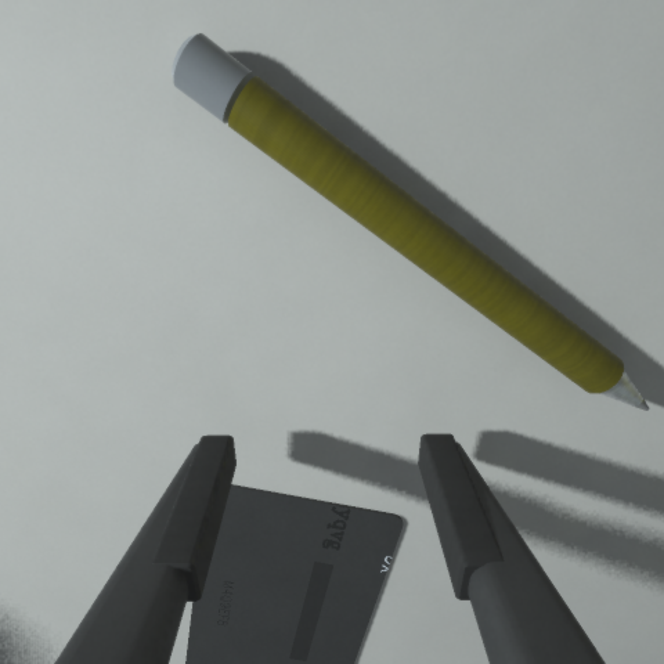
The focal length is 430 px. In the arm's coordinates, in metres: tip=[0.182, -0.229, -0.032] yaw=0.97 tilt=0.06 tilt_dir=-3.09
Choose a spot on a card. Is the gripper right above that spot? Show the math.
Card: at (291, 580)
Going straight down, the gripper lands at: (328, 426)
Error right in the picture ~ -0.011 m
Error up in the picture ~ -0.053 m
Picture right, in the arm's axes = (cos(yaw), sin(yaw)) = (cos(0.97), sin(0.97)) = (0.565, 0.825)
Picture up, in the arm's axes = (-sin(yaw), cos(yaw)) = (-0.825, 0.565)
Move = error right * picture right + error up * picture up = -0.011 * (0.565, 0.825) + (-0.053) * (-0.825, 0.565) = (0.038, -0.039) m
New position = tip + move = (0.182, -0.229) + (0.038, -0.039) = (0.220, -0.268) m
Length of the move = sqrt(0.038**2 + (-0.039)**2) = 0.054 m
Lined up (within 0.02 m)? 0.054 >= 0.02, so no
